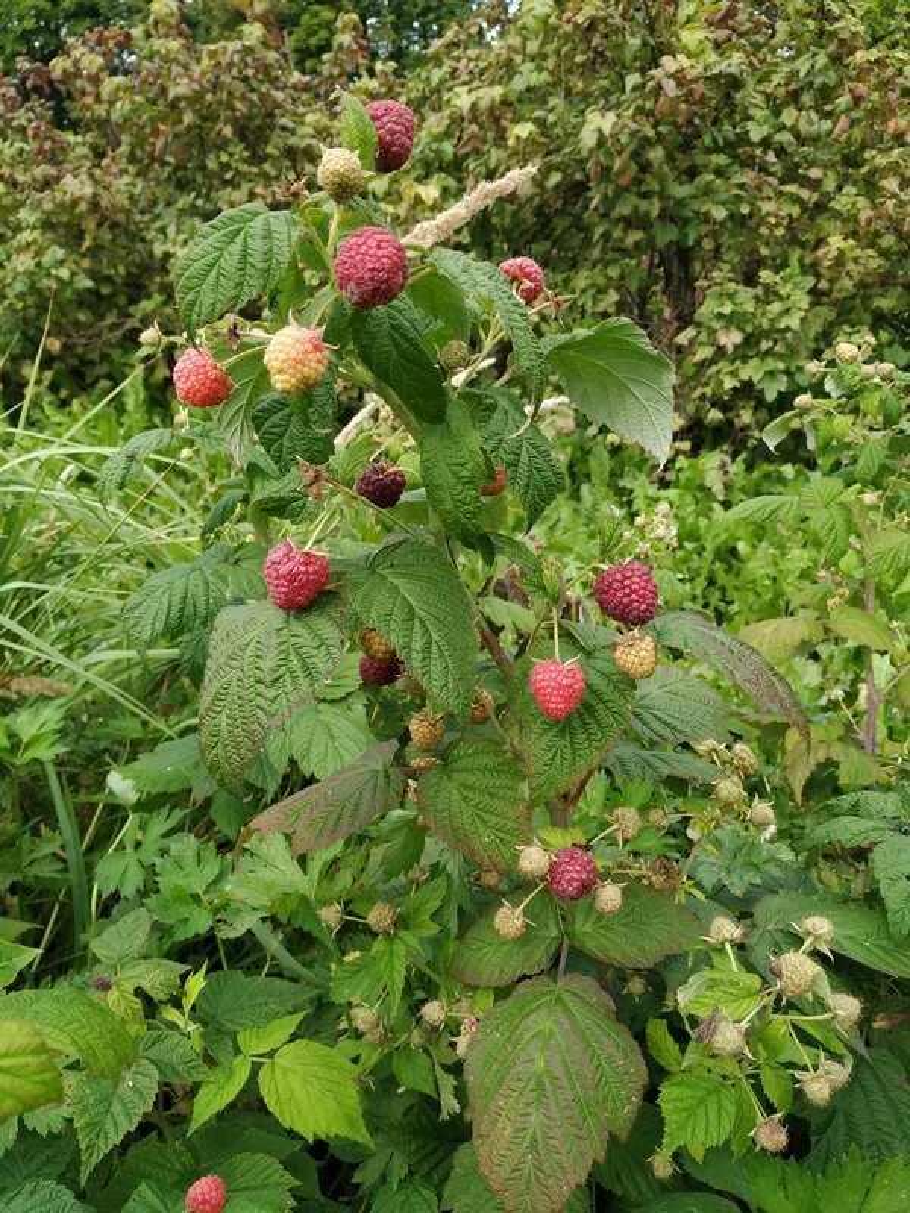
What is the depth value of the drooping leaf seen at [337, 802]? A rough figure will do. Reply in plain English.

Estimated at 51 cm.

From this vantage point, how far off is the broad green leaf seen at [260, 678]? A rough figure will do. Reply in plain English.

Somewhere near 44 cm.

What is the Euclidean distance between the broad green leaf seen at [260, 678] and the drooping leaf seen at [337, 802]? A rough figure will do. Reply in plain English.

8 cm or so.

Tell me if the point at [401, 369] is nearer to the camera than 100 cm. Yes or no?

yes

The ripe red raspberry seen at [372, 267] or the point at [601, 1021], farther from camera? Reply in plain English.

It would be the point at [601, 1021].

